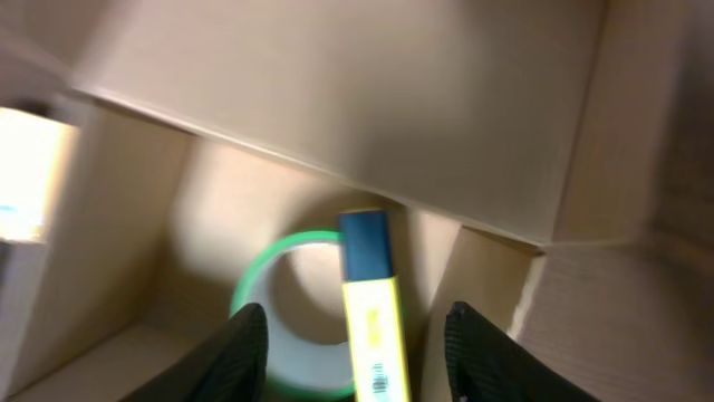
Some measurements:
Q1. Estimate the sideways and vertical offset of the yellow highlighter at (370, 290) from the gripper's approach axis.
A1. Go 0.8 cm right and 3.7 cm down.

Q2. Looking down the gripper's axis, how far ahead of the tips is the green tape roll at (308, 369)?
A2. Estimated 8.1 cm.

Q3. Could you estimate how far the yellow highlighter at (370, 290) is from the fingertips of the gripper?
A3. roughly 7.4 cm

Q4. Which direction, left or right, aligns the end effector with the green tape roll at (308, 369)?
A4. Pretty sure it's left.

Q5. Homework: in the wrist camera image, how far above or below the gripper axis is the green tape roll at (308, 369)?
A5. Nudge it 11.0 cm down.

